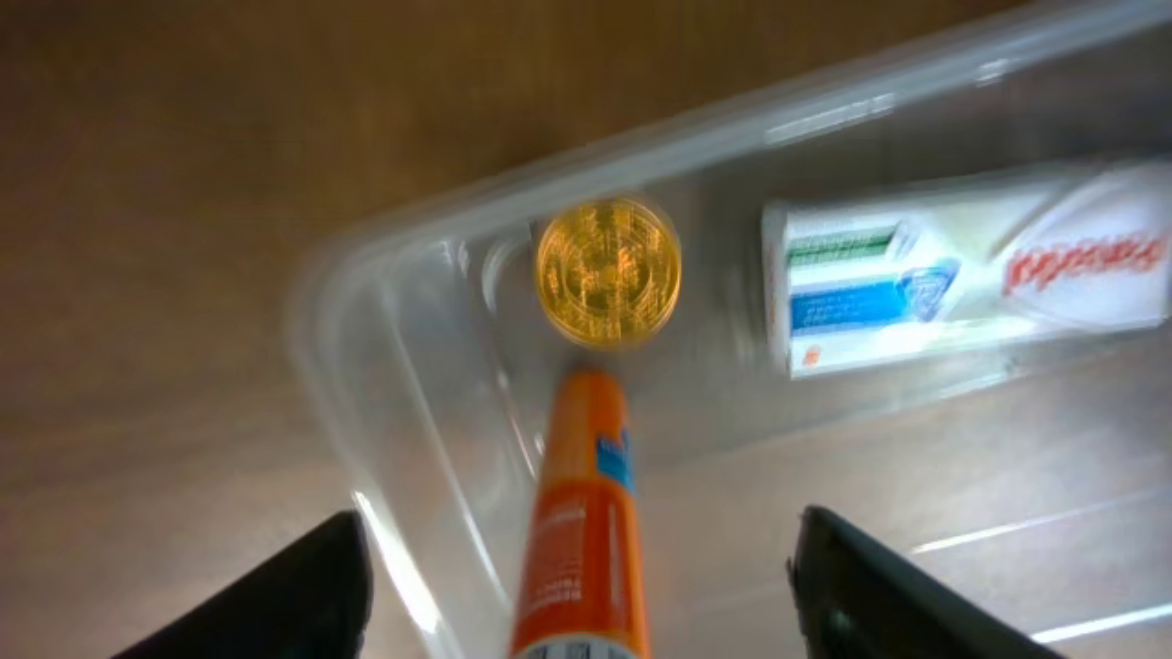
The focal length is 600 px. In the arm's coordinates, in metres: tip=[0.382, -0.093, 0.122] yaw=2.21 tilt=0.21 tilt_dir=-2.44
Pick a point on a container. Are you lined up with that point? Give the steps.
Container: pixel (1002, 478)
Where the gripper would land: (589, 334)
Offset right in the picture ~ 0.168 m
Offset up in the picture ~ -0.059 m
Picture right, in the arm's axes = (cos(yaw), sin(yaw)) = (cos(2.21), sin(2.21)) = (-0.597, 0.803)
Picture up, in the arm's axes = (-sin(yaw), cos(yaw)) = (-0.803, -0.597)
Move = offset right * picture right + offset up * picture up = 0.168 * (-0.597, 0.803) + (-0.059) * (-0.803, -0.597) = (-0.053, 0.170) m
Target = tip + move = (0.382, -0.093) + (-0.053, 0.170) = (0.329, 0.077) m
Length of the move = sqrt((-0.053)**2 + 0.170**2) = 0.178 m
Lined up (within 0.02 m)? 0.178 >= 0.02, so no
